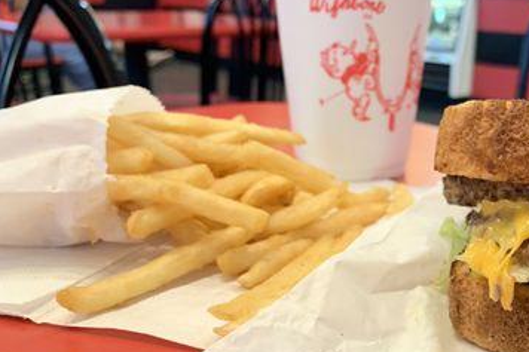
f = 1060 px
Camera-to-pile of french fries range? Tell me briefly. 15.3 inches, roughly.
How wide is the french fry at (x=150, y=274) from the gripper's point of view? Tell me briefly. Around 0.4 inches across.
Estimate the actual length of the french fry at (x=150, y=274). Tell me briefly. Estimated 2.7 inches.
